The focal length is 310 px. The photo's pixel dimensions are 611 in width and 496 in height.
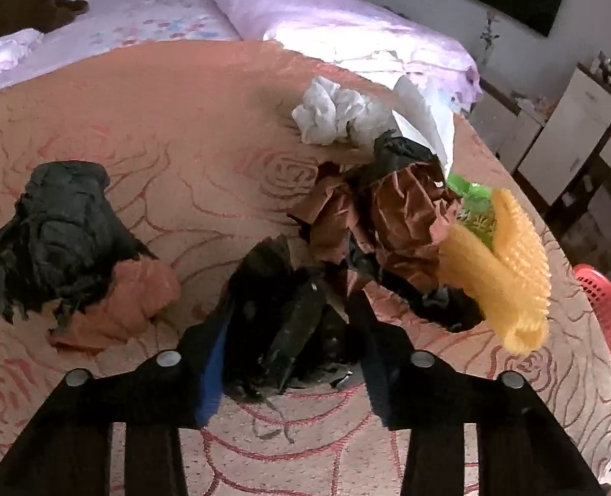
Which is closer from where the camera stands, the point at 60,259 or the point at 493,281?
the point at 60,259

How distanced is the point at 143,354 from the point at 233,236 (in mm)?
74

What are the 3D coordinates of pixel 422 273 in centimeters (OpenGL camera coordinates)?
(5.2, -1.2, -13.2)

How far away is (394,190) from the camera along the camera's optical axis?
0.115 meters

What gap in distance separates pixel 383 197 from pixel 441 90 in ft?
3.248

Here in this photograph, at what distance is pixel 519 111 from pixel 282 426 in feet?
5.714

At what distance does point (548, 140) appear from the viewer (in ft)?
3.731

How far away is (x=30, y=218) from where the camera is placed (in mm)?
78

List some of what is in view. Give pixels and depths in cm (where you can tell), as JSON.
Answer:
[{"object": "white crumpled tissue ball", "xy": [334, 114], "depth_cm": 19.4}, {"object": "yellow foam mesh fruit sleeve", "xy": [502, 278]}, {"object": "flat white paper sheet", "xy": [425, 114], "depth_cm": 15.5}, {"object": "folded pink quilt", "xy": [344, 18], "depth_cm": 64.4}, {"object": "red plastic lattice basket", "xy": [609, 323]}, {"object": "peach rose-patterned bedspread", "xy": [140, 129], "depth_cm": 19.1}]

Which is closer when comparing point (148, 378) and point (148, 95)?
point (148, 378)

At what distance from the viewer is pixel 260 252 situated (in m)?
0.116

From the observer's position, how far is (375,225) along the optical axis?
0.416 ft

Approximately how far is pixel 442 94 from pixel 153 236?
104.2 centimetres

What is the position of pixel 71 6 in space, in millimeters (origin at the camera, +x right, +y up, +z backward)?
(-1116, 1130, -827)

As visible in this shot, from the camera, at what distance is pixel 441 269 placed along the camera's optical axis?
14.4cm

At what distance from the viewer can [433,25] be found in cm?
181.6

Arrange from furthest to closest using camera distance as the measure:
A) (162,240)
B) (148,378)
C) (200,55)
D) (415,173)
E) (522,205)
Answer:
(200,55)
(522,205)
(162,240)
(415,173)
(148,378)

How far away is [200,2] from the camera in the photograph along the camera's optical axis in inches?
38.86
